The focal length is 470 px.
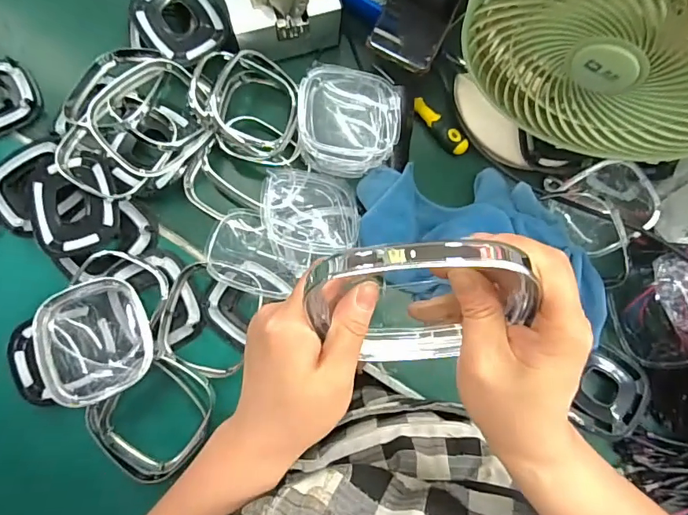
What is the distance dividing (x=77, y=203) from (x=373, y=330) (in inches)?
16.36

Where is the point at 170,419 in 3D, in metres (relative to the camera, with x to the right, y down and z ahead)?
(-0.193, 0.179, 0.532)

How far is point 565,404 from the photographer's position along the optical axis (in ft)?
0.776

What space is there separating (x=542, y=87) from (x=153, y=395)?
19.97 inches

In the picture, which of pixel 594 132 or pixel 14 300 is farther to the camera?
pixel 14 300

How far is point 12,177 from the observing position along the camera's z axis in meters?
0.529

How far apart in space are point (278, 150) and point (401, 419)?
0.318 metres

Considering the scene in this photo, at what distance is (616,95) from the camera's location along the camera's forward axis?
1.188 feet

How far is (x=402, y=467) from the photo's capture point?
14.63 inches

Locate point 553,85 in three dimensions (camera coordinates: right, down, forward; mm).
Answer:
(180, -149, 388)

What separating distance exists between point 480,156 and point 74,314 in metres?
0.491

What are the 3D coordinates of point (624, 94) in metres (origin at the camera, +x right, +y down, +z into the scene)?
(0.223, -0.130, 0.358)

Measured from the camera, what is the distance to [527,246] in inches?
8.73

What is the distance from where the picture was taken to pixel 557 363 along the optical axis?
226 millimetres

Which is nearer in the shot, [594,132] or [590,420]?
[594,132]

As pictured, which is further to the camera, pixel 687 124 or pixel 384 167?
pixel 384 167

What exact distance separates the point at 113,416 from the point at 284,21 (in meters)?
0.467

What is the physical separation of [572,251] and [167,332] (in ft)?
1.492

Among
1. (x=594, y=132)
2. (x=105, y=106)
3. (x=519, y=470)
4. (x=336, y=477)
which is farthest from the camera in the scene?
(x=105, y=106)

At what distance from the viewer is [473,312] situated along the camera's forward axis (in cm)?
25.5

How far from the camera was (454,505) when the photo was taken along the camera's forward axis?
0.303 metres

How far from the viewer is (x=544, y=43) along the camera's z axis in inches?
13.94

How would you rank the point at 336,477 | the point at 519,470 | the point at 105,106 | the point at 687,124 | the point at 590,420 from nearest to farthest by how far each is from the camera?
the point at 519,470 < the point at 336,477 < the point at 687,124 < the point at 105,106 < the point at 590,420
